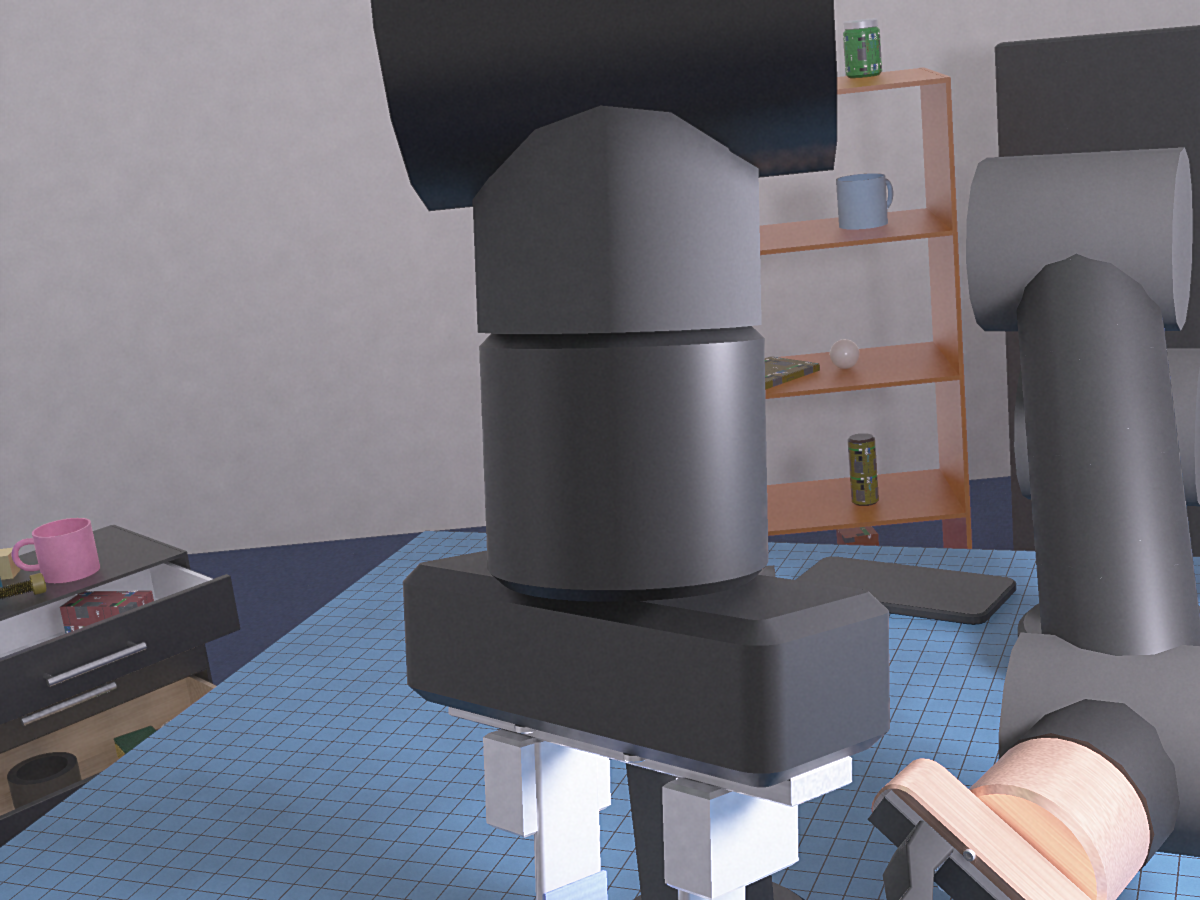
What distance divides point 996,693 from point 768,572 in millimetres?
392

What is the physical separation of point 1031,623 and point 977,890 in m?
0.44

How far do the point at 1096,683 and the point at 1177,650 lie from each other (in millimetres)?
43

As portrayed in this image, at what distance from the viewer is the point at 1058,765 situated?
0.66 meters

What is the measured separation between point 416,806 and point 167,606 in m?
1.51

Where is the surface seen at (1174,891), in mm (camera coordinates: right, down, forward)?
(289, 222, 802)

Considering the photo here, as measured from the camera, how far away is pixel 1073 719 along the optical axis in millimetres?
697

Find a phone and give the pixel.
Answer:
(918, 588)

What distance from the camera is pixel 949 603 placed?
1157mm

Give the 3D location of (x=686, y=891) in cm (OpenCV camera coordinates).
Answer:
(1.8, 9.2, 33.2)

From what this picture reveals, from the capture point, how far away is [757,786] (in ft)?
1.01

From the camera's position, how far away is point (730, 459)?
0.33 m

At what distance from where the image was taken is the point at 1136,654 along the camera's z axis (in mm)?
726

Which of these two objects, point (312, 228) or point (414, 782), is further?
point (312, 228)

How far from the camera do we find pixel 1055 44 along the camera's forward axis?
2.95m

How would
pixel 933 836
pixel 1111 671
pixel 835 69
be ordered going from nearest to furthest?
pixel 835 69 < pixel 933 836 < pixel 1111 671

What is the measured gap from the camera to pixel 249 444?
404.1cm

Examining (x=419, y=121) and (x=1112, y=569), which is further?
(x=1112, y=569)
